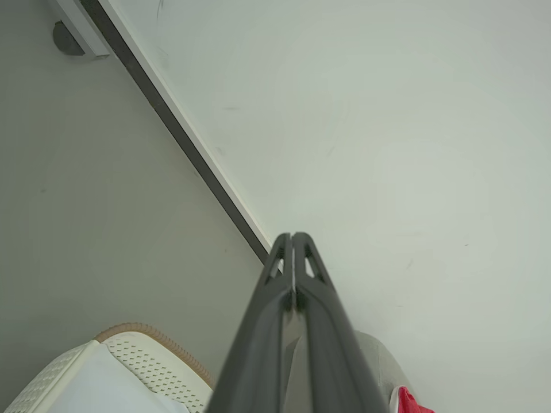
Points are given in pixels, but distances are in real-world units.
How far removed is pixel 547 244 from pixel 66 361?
3.367 ft

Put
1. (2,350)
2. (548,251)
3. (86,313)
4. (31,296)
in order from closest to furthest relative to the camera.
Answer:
(2,350)
(31,296)
(86,313)
(548,251)

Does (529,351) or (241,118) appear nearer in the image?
(241,118)

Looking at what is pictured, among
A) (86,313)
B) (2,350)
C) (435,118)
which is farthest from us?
(435,118)

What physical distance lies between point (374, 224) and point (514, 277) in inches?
17.18

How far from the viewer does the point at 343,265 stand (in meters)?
0.87

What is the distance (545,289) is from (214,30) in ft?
3.65

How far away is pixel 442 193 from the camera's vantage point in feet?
2.26

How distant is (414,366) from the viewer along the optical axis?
3.394 ft

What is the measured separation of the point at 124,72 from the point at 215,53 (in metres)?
0.24

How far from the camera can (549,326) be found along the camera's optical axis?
79.2cm

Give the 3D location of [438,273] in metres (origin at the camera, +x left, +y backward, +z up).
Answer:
(-0.488, -0.804, -0.201)

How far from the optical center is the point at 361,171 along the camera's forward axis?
71.0 cm

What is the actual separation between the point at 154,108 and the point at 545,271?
45.27 inches

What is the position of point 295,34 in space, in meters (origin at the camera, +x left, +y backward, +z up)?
(-0.042, -0.597, 0.361)

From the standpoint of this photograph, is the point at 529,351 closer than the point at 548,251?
No

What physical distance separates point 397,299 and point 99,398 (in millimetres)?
830

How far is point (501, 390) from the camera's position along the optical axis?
98.5cm

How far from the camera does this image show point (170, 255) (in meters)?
0.63

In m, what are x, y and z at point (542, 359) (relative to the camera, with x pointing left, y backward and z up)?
(-0.908, -0.853, -0.522)

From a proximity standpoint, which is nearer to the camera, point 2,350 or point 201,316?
point 2,350

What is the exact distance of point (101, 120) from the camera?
598 millimetres

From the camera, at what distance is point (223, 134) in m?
0.74
